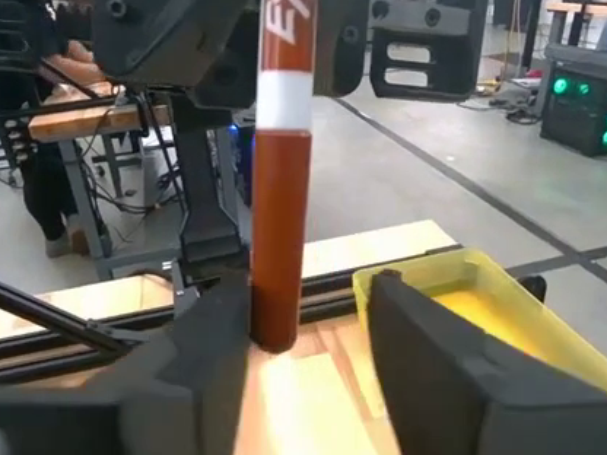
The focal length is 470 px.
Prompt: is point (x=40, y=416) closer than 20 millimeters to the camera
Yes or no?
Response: no

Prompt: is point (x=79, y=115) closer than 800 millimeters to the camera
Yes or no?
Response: no

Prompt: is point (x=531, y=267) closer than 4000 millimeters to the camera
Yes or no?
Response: yes

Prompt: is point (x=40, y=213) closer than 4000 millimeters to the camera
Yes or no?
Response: yes

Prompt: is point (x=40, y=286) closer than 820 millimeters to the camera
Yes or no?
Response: no

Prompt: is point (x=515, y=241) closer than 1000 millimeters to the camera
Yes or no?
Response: no

